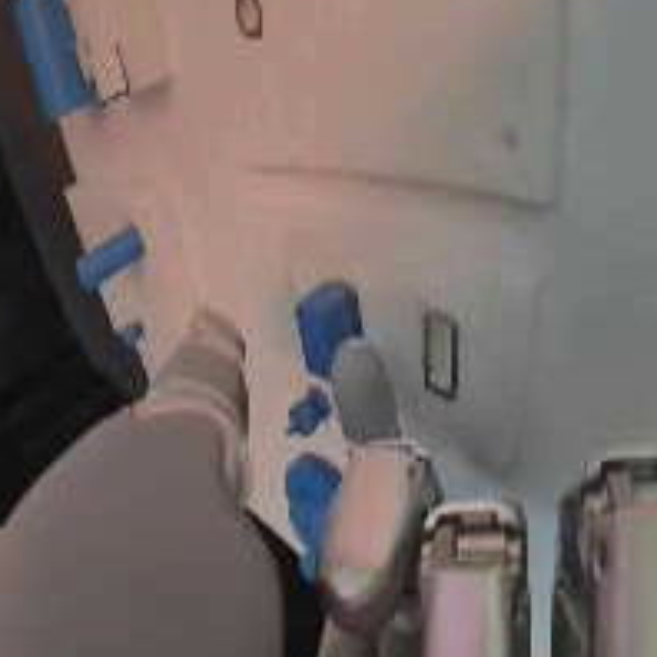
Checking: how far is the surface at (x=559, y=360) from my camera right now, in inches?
~4.6 in

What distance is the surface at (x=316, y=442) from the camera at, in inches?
~9.1 in

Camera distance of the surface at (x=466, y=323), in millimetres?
~134 mm

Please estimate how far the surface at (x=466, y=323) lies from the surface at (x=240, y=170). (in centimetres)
~9.7 cm

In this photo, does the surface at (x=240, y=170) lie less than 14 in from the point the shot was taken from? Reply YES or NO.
YES

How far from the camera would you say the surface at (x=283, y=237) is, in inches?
~6.8 in

